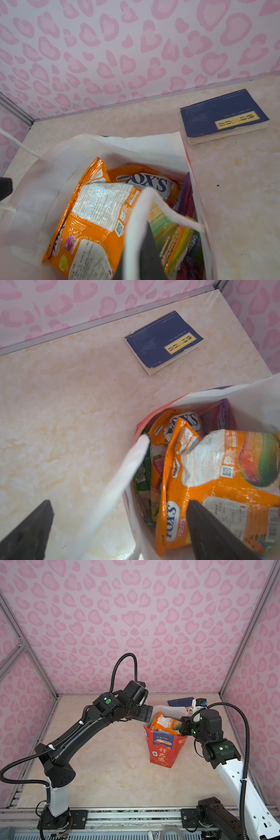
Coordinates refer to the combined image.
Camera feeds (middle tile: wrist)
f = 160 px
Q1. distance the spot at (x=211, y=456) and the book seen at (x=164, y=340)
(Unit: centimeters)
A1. 37.4 centimeters.

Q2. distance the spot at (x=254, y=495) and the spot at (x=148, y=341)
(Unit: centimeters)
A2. 40.2 centimeters.

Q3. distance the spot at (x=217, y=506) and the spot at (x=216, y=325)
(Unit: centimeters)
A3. 51.7 centimeters.

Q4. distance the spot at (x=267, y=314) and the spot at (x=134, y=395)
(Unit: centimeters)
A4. 47.4 centimeters.

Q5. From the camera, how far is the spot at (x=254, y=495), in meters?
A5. 0.186 meters.

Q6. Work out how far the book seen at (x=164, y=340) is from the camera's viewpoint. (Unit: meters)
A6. 0.461 meters.

